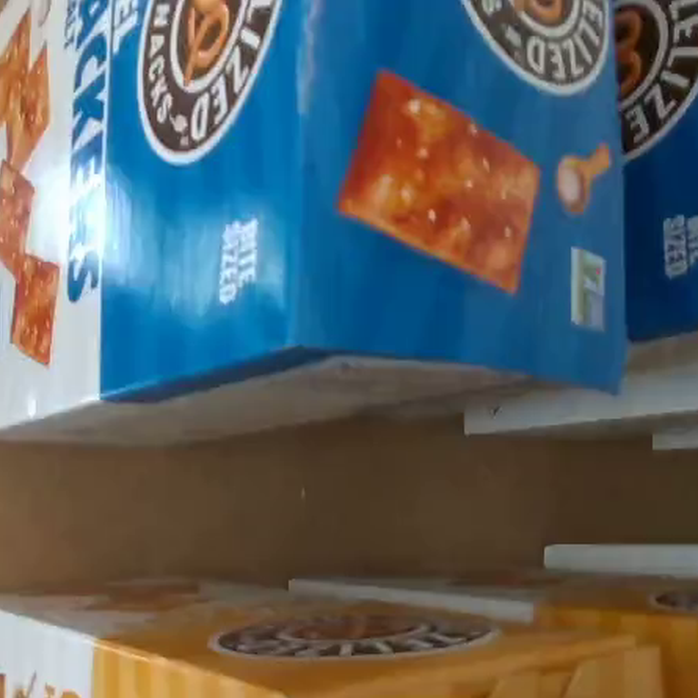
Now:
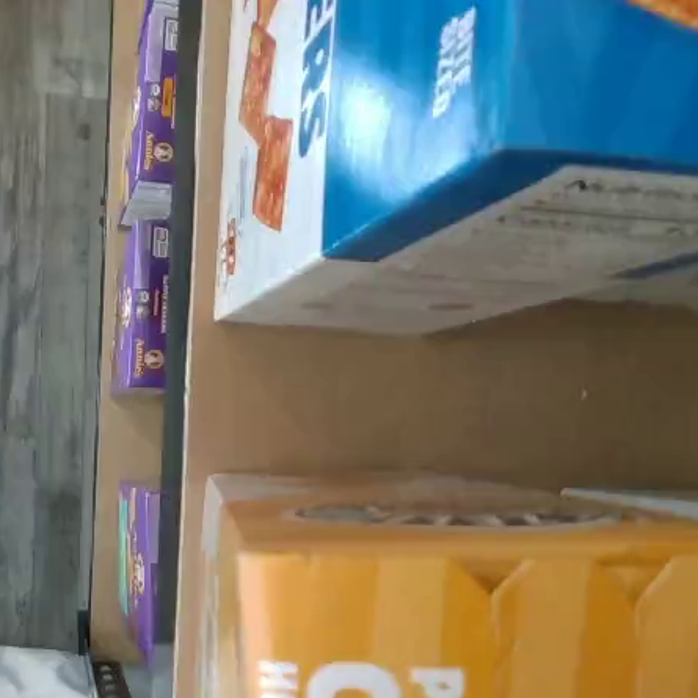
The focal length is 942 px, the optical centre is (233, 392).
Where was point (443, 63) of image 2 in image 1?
[226, 258]
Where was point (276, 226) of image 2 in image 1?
[42, 360]
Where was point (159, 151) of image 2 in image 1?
out of view
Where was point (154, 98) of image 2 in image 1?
out of view
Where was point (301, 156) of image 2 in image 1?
[72, 301]
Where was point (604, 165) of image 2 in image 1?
[367, 357]
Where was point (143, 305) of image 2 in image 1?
out of view
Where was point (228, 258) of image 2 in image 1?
out of view
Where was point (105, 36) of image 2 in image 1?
out of view
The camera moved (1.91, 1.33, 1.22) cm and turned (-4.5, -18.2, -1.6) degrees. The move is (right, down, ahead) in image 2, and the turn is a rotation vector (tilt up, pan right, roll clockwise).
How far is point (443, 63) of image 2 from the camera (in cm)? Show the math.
In image 1: (226, 258)
Lens distortion: small
Corrected for the turn = (226, 258) rotated by (4.5, 18.2, 1.6) degrees = (543, 176)
Disparity in y = 176 - 63 = 113 px
Pixels from centre = 176 - 392 = -216 px
Depth = (focal length * move down - pixels from centre * move ahead) / disparity = (942 * 1.33 - (-216) * 1.22) / 113 = (1252.86 - (-263.52)) / 113 = 1516.38 / 113 = 13.4 cm
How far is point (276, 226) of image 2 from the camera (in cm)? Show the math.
In image 1: (42, 360)
Lens distortion: small
Corrected for the turn = (42, 360) rotated by (4.5, 18.2, 1.6) degrees = (346, 285)
Disparity in x = 346 - 276 = 70 px
Pixels from centre = 346 - 233 = 113 px
Depth = (focal length * move right - pixels from centre * move ahead) / disparity = (942 * 1.91 - 113 * 1.22) / 70 = (1799.22 - 137.86) / 70 = 1661.36 / 70 = 23.7 cm
